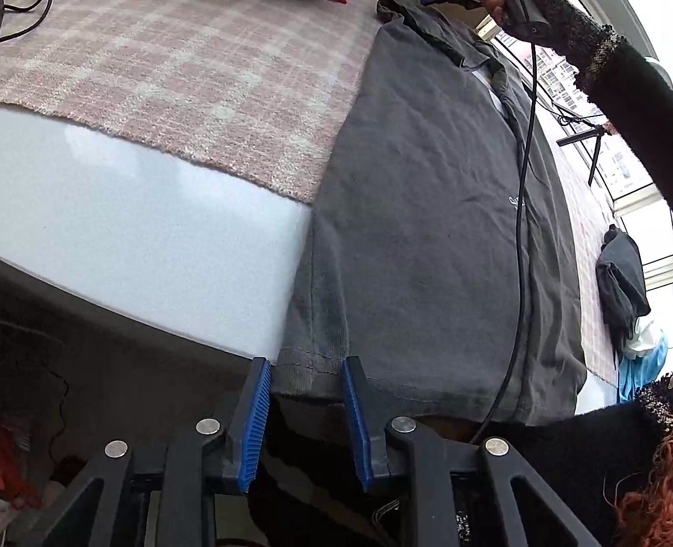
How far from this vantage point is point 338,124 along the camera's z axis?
0.184m

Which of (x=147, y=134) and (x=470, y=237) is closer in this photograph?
(x=147, y=134)

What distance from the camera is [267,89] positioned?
0.542 feet

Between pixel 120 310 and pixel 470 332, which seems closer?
pixel 120 310

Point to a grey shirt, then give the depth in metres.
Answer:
(434, 204), 0.203 metres

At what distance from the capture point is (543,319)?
231mm

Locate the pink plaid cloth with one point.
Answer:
(192,73)

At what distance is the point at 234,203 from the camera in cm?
13.7

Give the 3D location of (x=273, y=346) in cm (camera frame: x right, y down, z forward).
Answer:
(-2.7, 3.1, 12.9)

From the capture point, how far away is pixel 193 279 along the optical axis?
12.0cm

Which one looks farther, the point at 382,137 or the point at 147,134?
the point at 382,137

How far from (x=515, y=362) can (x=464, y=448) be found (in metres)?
0.180

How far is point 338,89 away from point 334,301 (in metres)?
0.154

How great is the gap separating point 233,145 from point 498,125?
0.314 m

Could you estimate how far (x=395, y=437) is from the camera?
0.068m

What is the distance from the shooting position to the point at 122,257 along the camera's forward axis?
0.106 meters

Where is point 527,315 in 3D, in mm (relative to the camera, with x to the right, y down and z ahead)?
(165, 34, 230)

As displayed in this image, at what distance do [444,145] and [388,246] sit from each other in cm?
12.1

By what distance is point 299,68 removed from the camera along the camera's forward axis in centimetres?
18.4
